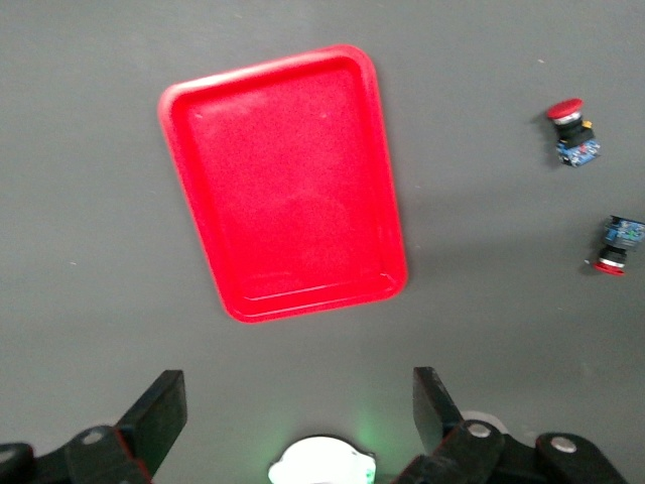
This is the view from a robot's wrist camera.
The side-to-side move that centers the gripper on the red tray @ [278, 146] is 5.2 centimeters left.
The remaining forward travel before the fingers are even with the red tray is 36.4 centimeters.
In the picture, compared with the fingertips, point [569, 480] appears lower.
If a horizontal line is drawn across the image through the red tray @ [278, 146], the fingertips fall below it.
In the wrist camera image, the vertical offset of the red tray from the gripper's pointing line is 16.2 centimeters up.
